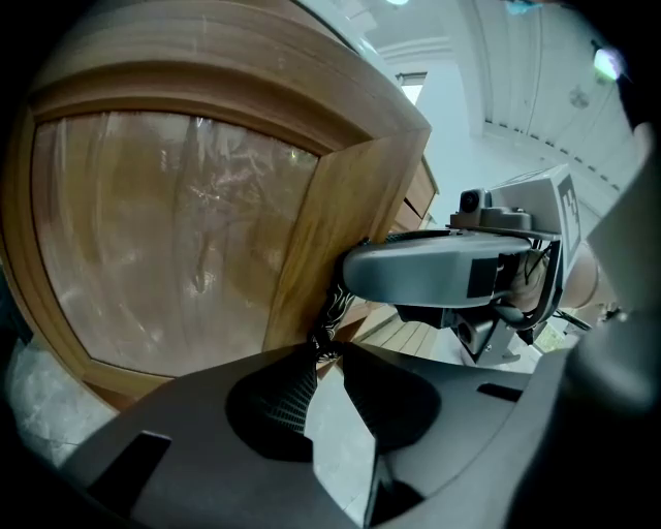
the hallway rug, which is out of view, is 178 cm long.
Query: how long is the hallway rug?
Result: the hallway rug is 178 cm long.
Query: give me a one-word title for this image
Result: gripping
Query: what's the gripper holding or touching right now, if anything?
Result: a dark ornate handle
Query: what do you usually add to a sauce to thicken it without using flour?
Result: cornstarch mixed with water
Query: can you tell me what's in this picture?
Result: a fisheye view from a gripper reaching a dark ornate handle on a wooden cabinet door with a shiny plastic-looking panel, with another robotic device off to the right.
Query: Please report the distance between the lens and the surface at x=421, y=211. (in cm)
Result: About 29.5 cm.
